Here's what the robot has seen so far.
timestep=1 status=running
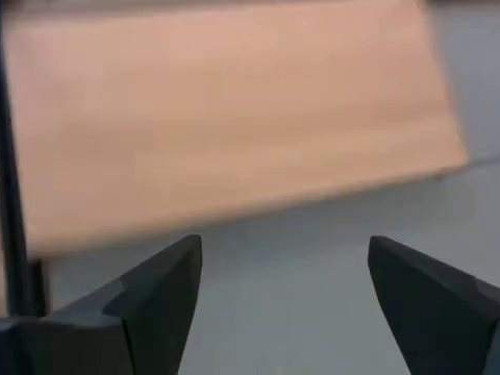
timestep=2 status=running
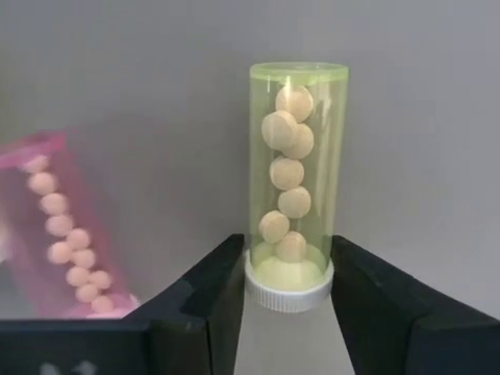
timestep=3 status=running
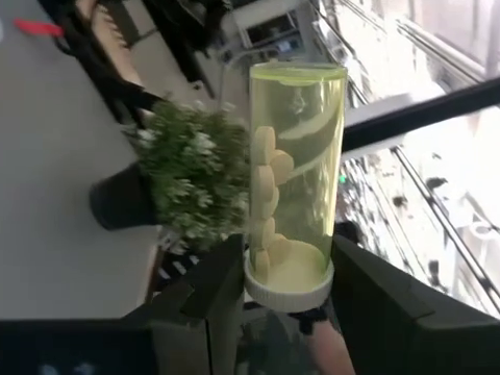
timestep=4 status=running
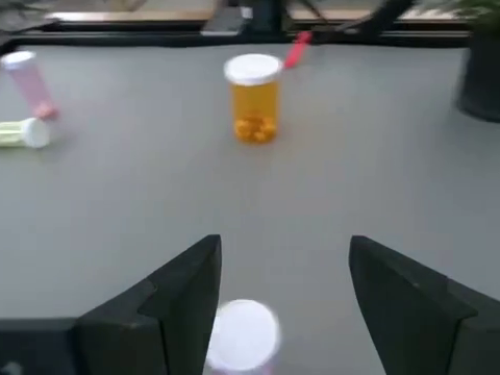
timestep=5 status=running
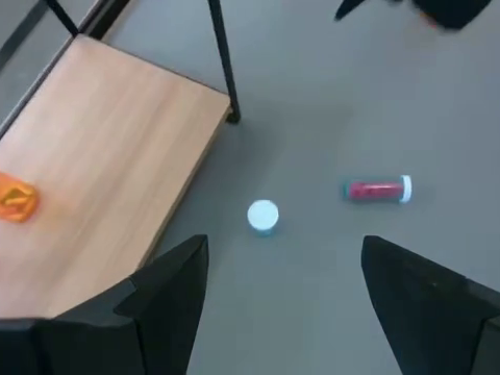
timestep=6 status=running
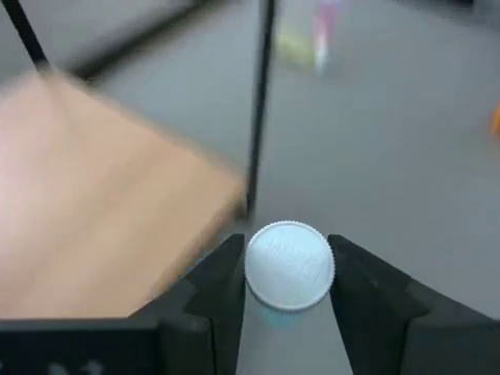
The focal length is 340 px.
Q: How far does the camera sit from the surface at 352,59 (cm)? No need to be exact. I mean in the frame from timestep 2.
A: about 9 centimetres
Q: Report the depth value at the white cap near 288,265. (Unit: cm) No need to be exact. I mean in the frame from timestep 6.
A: about 9 centimetres
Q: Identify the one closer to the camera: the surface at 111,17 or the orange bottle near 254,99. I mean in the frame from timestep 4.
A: the orange bottle near 254,99
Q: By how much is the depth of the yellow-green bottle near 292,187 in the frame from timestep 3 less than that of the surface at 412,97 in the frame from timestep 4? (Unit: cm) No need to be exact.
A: 27 centimetres
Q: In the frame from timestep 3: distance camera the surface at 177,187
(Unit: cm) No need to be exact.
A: about 34 centimetres
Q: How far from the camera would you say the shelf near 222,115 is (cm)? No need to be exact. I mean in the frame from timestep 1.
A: about 29 centimetres
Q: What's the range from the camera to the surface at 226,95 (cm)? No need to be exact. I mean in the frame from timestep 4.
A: about 37 centimetres
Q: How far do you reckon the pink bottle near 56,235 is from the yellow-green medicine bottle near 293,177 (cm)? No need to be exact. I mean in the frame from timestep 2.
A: about 7 centimetres
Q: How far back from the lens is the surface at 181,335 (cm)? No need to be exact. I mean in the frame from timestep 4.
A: about 7 centimetres
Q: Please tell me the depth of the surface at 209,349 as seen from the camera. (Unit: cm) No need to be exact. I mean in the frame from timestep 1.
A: about 31 centimetres
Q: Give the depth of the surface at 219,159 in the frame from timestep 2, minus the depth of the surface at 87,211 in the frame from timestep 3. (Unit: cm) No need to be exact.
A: -30 centimetres
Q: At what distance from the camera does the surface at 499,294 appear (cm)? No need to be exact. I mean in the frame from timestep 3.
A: about 349 centimetres
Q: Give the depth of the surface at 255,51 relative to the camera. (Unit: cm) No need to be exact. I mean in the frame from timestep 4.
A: about 44 centimetres
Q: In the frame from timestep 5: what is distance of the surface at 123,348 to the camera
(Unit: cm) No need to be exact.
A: about 5 centimetres
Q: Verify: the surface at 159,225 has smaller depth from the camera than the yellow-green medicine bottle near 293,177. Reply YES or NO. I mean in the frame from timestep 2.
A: NO
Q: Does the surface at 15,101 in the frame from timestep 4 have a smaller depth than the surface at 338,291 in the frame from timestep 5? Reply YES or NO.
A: NO
